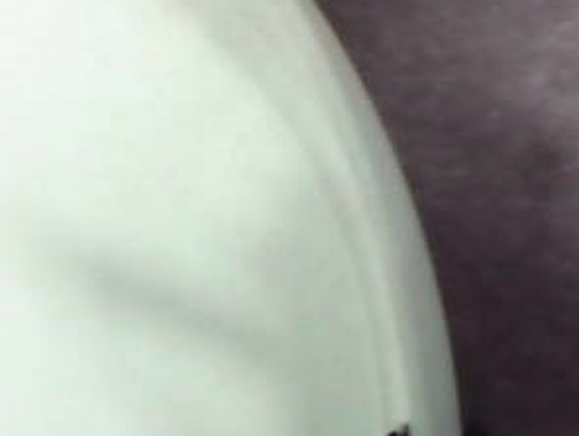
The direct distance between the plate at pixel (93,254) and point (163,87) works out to four centimetres.
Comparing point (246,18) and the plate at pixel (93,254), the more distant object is the plate at pixel (93,254).
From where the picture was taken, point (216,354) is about seventeen centimetres away.
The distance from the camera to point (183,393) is eighteen centimetres.
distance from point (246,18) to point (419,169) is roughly four centimetres
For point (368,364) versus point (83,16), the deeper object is point (83,16).
